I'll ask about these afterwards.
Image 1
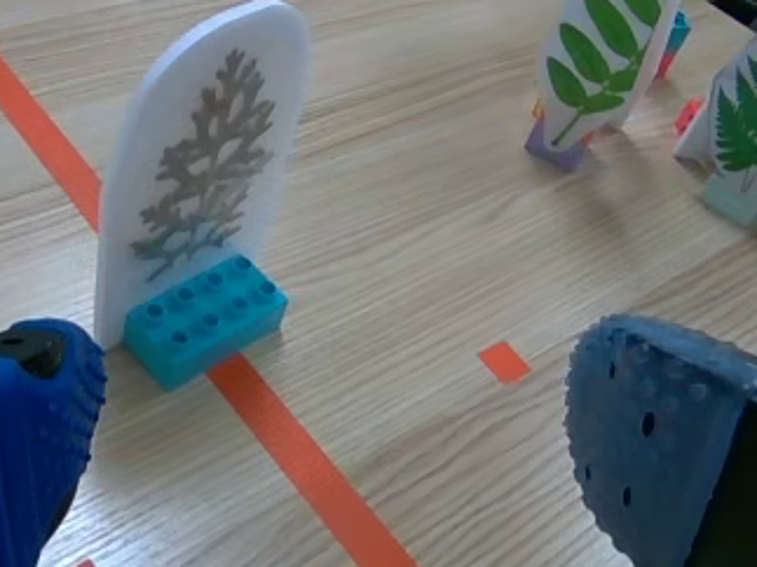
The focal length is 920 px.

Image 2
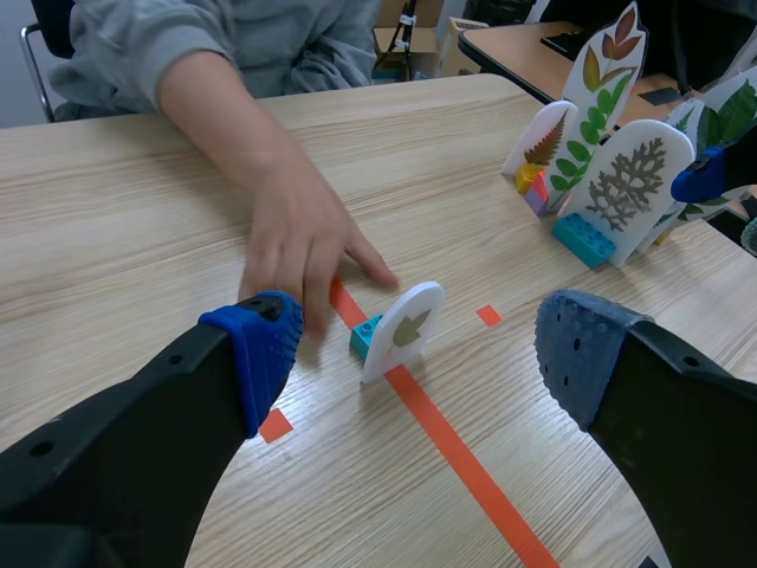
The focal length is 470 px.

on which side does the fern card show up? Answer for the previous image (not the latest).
left
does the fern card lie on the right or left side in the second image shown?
right
